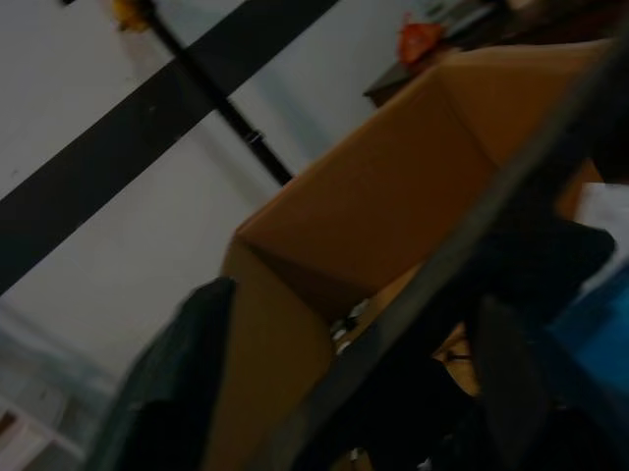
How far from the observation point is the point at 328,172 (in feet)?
1.318

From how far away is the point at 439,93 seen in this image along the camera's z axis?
0.387 m

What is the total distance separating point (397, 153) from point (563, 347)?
0.342 metres

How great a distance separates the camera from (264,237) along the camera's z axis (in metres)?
0.422

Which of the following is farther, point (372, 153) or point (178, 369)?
point (372, 153)

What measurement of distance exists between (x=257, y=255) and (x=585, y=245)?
0.351 metres

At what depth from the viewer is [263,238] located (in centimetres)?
42.2

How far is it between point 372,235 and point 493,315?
34.0cm

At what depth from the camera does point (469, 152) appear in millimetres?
401

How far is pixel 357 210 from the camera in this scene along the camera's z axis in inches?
16.41

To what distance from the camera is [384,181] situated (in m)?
0.409

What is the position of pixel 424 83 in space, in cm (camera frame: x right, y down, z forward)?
(10.7, -14.1, 38.7)

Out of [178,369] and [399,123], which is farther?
[399,123]

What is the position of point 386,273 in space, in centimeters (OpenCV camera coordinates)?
(8.0, 5.0, 44.1)

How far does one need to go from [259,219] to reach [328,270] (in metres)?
0.095

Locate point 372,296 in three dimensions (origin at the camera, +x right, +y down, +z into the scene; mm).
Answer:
(66, 78, 451)

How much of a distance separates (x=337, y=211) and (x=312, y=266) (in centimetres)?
6.8

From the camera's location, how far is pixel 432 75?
0.388m

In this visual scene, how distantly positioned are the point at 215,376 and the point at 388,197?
1.149ft

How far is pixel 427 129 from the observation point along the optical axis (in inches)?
15.57

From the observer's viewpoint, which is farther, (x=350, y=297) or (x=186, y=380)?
(x=350, y=297)
